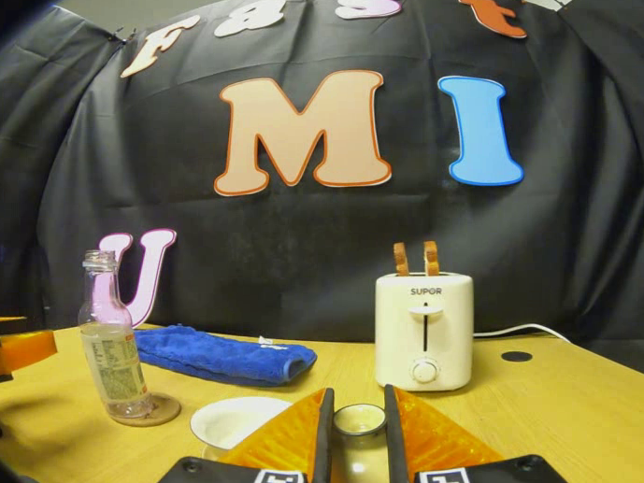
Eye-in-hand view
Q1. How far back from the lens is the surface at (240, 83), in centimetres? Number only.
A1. 67.6

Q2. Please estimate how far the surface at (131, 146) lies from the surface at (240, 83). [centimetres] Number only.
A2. 42.9

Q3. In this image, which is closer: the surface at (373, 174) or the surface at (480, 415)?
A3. surface at (480, 415)

